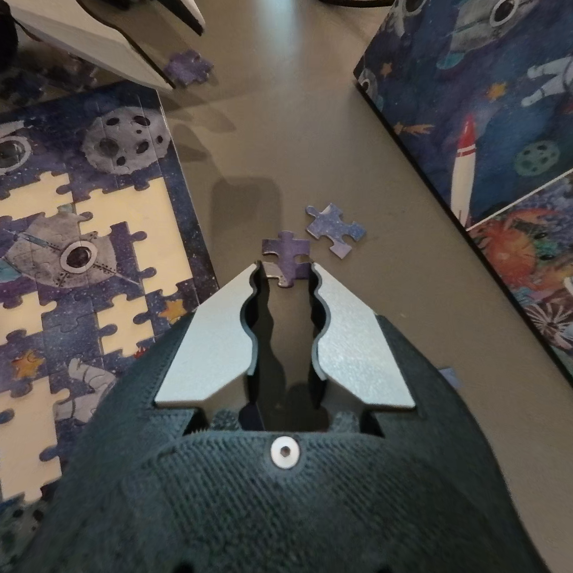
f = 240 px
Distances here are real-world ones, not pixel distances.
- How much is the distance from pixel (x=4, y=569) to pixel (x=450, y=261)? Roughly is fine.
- 29 centimeters.
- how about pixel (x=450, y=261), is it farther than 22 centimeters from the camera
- No.
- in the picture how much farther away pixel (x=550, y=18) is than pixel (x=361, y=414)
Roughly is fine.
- 5 centimeters.
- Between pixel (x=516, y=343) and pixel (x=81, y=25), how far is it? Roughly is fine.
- 28 centimeters.
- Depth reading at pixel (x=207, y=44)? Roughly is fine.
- 20 centimeters.
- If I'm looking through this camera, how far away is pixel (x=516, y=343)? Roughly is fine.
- 14 centimeters.
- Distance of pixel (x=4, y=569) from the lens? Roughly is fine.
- 12 centimeters.
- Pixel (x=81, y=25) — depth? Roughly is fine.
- 11 centimeters.
